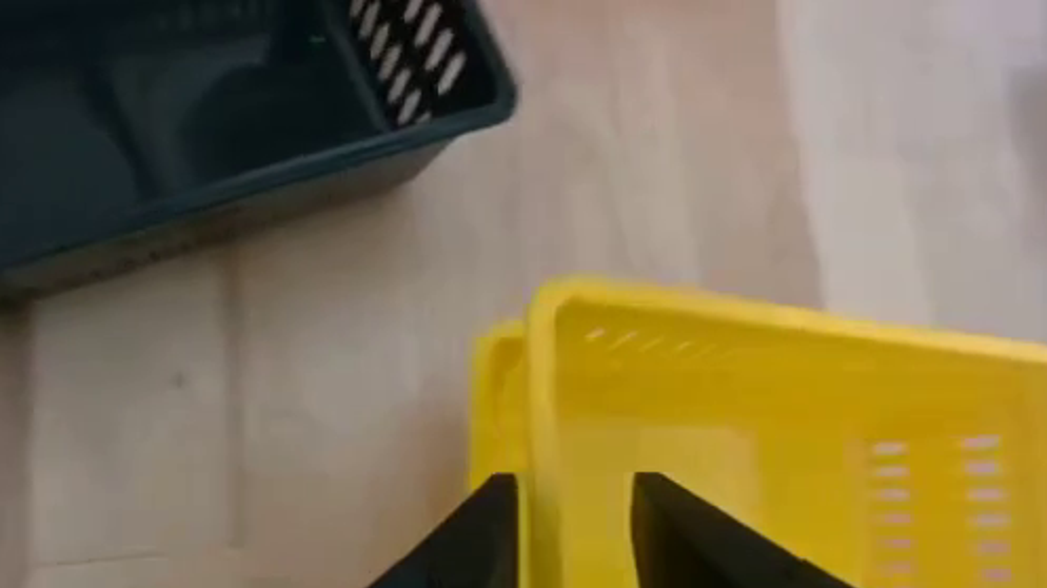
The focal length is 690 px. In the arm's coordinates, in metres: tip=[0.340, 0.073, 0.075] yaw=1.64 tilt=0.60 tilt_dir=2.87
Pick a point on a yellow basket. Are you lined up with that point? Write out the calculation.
Yellow basket: pixel (877, 439)
Where the gripper would land, going straight down: (481, 512)
Offset right in the picture ≈ 0.118 m
Offset up in the picture ≈ 0.022 m
Picture right, in the arm's axes = (cos(yaw), sin(yaw)) = (cos(1.64), sin(1.64)) = (-0.069, 0.998)
Picture up, in the arm's axes = (-sin(yaw), cos(yaw)) = (-0.998, -0.069)
Move = offset right · picture right + offset up · picture up = 0.118 · (-0.069, 0.998) + 0.022 · (-0.998, -0.069) = (-0.030, 0.116) m
Target = tip + move = (0.340, 0.073) + (-0.030, 0.116) = (0.310, 0.189) m
Distance to move = √((-0.030)² + 0.116²) = 0.120 m
Lined up (within 0.02 m)? 0.120 ≥ 0.02, so no
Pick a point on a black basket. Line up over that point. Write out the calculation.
Black basket: pixel (53, 125)
Where the gripper would land, going straight down: (481, 512)
Offset right in the picture ≈ -0.114 m
Offset up in the picture ≈ 0.096 m
Picture right, in the arm's axes = (cos(yaw), sin(yaw)) = (cos(1.64), sin(1.64)) = (-0.069, 0.998)
Picture up, in the arm's axes = (-sin(yaw), cos(yaw)) = (-0.998, -0.069)
Move = offset right · picture right + offset up · picture up = -0.114 · (-0.069, 0.998) + 0.096 · (-0.998, -0.069) = (-0.088, -0.120) m
Target = tip + move = (0.340, 0.073) + (-0.088, -0.120) = (0.252, -0.047) m
Distance to move = √((-0.088)² + (-0.120)²) = 0.149 m
Lined up already (within 0.02 m)? 0.149 ≥ 0.02, so no
